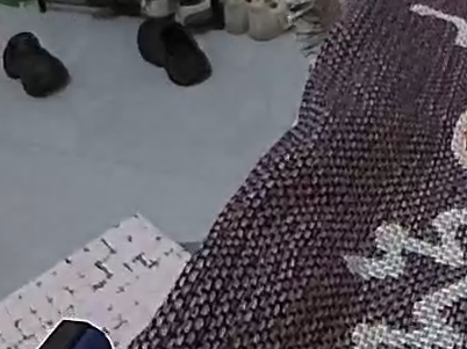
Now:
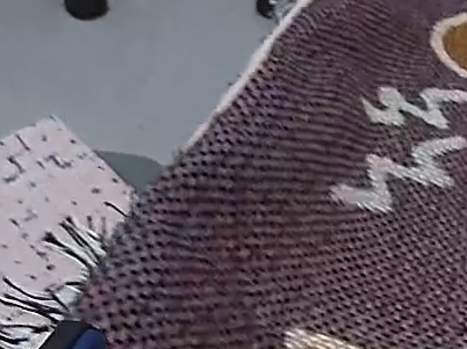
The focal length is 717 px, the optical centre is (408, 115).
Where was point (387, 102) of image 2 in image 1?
[385, 246]
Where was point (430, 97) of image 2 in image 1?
[444, 224]
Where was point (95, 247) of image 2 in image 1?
out of view
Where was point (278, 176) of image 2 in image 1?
out of view
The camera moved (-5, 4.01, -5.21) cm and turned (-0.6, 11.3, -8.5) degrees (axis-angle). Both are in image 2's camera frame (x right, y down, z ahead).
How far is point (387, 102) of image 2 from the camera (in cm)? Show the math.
In image 1: (385, 246)
Lens distortion: small
Without the rotation = (385, 246) rotated by (0.6, -11.3, 8.5) degrees = (222, 226)
Shift in x = 222 - 387 = -165 px
Pixels from centre = 222 - 408 = -186 px
Depth = (focal length * move right - pixels from centre * move ahead) / shift = (717 * (-5) - (-186) * (-5.21)) / (-165) = (-3585 - 969.06) / (-165) = -4554.06 / (-165) = 27.6 cm
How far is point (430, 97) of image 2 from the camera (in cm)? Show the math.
In image 1: (444, 224)
Lens distortion: small
Without the rotation = (444, 224) rotated by (0.6, -11.3, 8.5) degrees = (286, 211)
Shift in x = 286 - 430 = -144 px
Pixels from centre = 286 - 408 = -122 px
Depth = (focal length * move right - pixels from centre * move ahead) / shift = (717 * (-5) - (-122) * (-5.21)) / (-144) = (-3585 - 635.62) / (-144) = -4220.62 / (-144) = 29.3 cm
